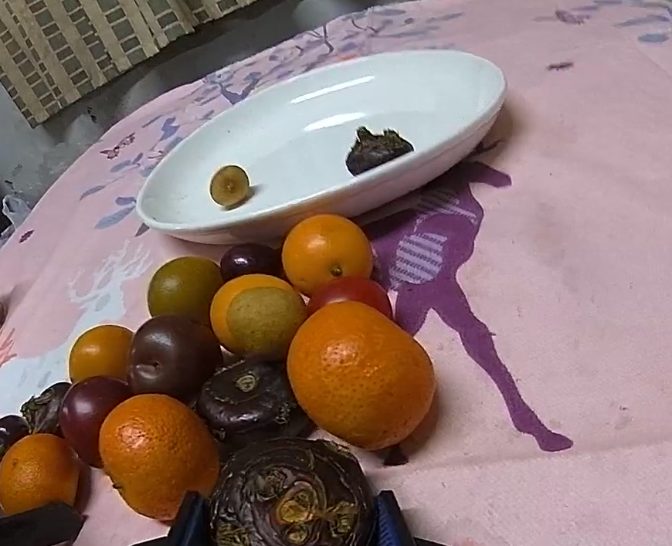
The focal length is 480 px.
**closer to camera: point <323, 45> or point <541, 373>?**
Point <541, 373>.

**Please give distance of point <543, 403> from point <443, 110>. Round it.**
0.23 m.

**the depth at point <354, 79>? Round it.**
0.39 m.

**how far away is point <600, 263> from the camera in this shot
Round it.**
0.17 m.

